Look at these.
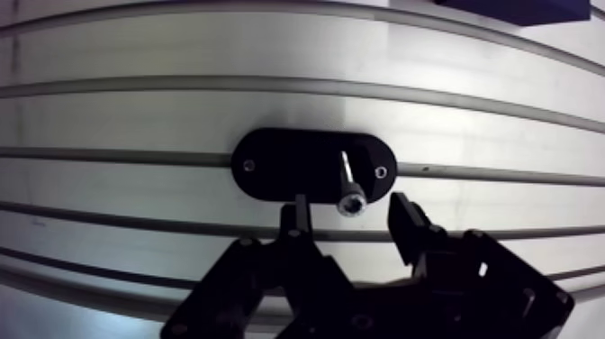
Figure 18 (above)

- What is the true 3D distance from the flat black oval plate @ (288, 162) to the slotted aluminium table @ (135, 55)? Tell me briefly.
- Approximately 0.12 meters.
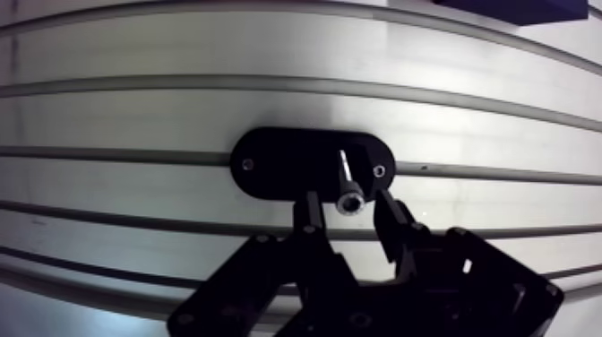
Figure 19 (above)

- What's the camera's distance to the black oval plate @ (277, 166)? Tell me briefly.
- Roughly 0.21 meters.
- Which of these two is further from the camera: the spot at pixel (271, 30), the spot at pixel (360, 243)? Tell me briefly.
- The spot at pixel (360, 243), by depth.
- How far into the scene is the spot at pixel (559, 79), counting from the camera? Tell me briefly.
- Its depth is about 0.20 meters.
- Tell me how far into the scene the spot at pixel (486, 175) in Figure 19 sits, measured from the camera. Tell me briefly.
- About 0.23 meters from the camera.
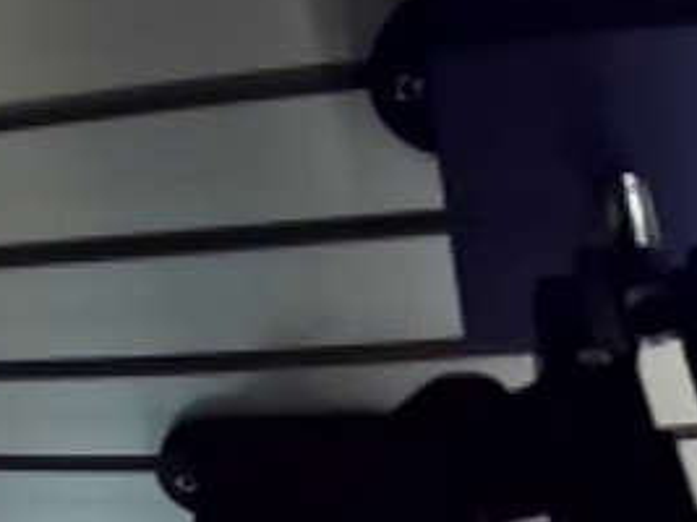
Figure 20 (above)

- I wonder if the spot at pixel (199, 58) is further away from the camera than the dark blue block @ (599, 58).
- yep
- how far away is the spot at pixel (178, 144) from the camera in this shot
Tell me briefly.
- About 0.29 meters.
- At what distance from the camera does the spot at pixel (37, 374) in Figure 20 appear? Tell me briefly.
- 0.36 meters.
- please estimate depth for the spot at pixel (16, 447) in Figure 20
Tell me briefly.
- Its depth is about 0.38 meters.
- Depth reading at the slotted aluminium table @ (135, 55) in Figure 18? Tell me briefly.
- 0.20 meters or so.
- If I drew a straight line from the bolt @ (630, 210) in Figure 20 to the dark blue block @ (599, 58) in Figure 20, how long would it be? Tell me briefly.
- Close to 0.03 meters.
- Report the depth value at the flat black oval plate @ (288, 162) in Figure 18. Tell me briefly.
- About 0.21 meters from the camera.
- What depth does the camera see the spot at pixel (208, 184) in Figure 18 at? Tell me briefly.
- It's 0.23 meters away.
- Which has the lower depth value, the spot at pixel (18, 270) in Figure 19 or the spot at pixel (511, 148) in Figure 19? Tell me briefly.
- I'd say the spot at pixel (511, 148) in Figure 19.
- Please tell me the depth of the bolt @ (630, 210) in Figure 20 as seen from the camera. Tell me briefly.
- Close to 0.19 meters.
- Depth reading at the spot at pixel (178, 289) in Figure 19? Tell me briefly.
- Around 0.25 meters.
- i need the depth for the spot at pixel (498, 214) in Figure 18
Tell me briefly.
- 0.23 meters or so.
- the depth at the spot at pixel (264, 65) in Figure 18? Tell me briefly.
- Somewhere near 0.20 meters.
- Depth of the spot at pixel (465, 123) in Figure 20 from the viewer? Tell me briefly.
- Roughly 0.19 meters.
